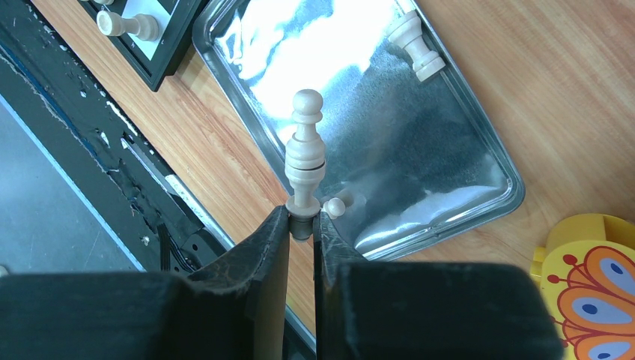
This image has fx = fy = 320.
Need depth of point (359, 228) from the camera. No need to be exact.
8 inches

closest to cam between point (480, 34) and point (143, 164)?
point (480, 34)

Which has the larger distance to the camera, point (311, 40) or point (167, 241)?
point (167, 241)

